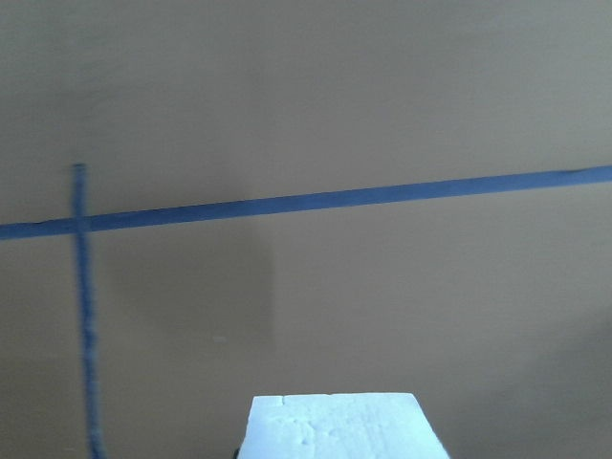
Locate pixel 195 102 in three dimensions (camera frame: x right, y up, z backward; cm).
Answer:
(-6.5, 7.6, -26.2)

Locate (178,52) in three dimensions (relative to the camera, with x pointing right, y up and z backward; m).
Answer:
(-0.075, 0.106, -0.261)

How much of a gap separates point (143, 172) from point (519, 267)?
23.0 centimetres

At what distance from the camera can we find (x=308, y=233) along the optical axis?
0.265 m

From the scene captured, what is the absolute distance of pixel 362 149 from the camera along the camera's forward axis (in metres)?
0.263

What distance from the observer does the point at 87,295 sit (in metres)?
0.267

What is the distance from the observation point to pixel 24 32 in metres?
0.261

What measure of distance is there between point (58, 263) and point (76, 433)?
10.5 cm

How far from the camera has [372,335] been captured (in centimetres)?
26.8

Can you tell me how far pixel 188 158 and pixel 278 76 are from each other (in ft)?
0.235

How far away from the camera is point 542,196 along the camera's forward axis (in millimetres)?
263

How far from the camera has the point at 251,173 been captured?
263 mm

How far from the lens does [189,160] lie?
26.3 cm

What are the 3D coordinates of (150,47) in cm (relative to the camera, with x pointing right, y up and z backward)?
(-9.1, 10.9, -26.1)

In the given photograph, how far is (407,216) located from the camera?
0.868ft

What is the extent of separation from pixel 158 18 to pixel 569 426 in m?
0.347

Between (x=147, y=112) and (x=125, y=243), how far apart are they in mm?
79

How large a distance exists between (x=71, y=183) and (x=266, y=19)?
0.150 m
